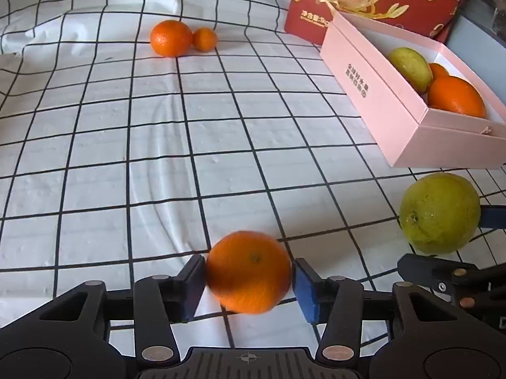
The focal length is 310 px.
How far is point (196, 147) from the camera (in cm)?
22.7
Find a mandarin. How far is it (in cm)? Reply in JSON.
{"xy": [247, 267], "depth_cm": 12.7}
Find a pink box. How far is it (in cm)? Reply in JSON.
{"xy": [413, 134], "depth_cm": 21.7}
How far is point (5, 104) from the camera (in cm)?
22.7
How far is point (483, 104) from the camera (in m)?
0.258
